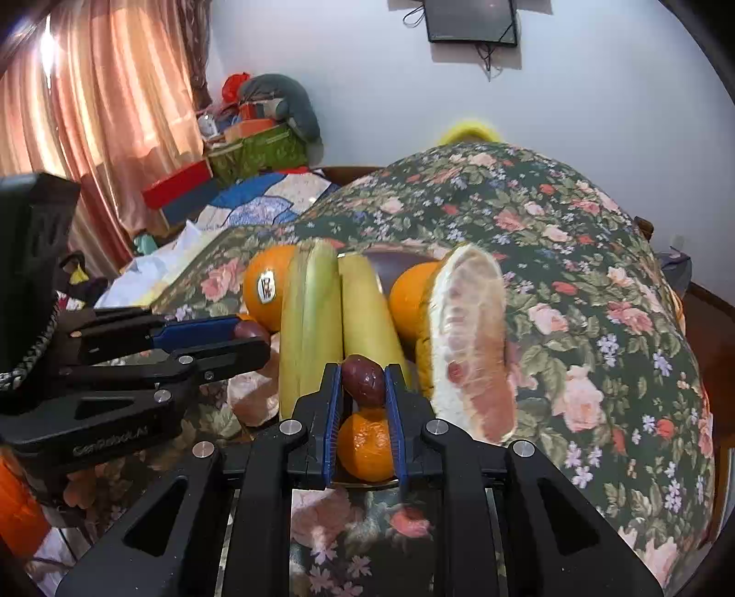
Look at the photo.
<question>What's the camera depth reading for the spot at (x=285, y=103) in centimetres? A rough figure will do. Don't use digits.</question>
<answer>One hundred twenty-five centimetres</answer>
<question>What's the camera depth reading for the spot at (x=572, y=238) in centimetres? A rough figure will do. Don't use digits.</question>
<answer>Thirty centimetres</answer>
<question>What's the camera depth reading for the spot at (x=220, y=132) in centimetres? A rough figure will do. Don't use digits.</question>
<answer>One hundred thirty-five centimetres</answer>
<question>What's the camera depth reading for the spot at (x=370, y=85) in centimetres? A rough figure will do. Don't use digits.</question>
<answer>One hundred fourteen centimetres</answer>
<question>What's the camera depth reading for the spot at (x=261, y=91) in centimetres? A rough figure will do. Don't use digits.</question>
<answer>One hundred twenty-two centimetres</answer>
